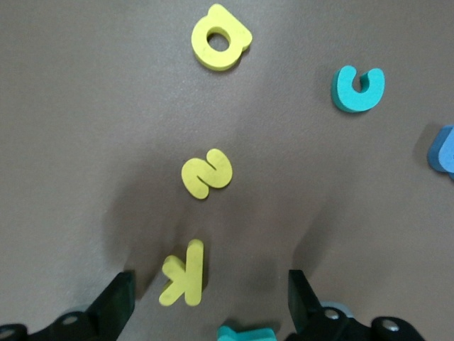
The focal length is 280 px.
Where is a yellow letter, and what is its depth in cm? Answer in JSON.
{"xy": [220, 21], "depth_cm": 12.9}
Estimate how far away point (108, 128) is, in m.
0.14
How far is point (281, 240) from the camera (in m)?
0.15
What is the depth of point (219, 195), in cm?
14.5
